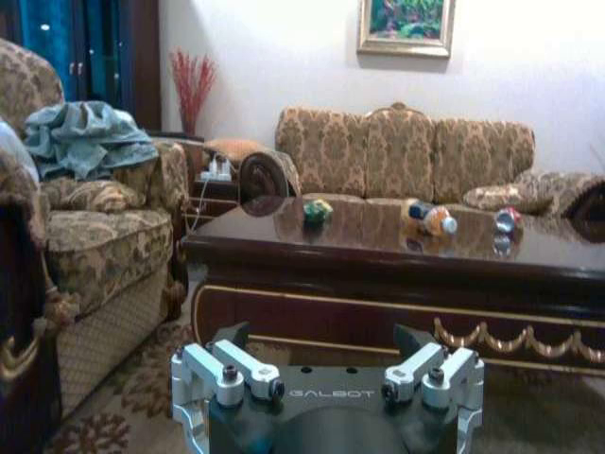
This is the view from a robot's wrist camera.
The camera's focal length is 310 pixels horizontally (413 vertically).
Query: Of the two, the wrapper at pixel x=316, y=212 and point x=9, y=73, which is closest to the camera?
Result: Measured from the camera, the closer of the wrapper at pixel x=316, y=212 and point x=9, y=73 is the wrapper at pixel x=316, y=212.
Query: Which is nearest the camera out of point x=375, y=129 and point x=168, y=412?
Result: From the camera's viewpoint, the closer of point x=375, y=129 and point x=168, y=412 is point x=168, y=412.
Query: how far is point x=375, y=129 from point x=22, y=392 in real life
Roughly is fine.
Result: Point x=22, y=392 and point x=375, y=129 are 92 inches apart.
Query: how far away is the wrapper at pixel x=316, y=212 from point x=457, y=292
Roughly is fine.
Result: The straight-line distance between point x=457, y=292 and the wrapper at pixel x=316, y=212 is 16 inches.
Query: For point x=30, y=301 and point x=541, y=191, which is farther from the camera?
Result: Of point x=30, y=301 and point x=541, y=191, the one farther from the camera is point x=541, y=191.
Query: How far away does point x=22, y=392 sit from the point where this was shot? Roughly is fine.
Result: Point x=22, y=392 is at a depth of 30 inches.
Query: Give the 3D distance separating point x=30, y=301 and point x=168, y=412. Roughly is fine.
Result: Point x=168, y=412 lies at a distance from point x=30, y=301 of about 19 inches.
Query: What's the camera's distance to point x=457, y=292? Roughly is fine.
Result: From the viewpoint of this photo, point x=457, y=292 is 29 inches away.
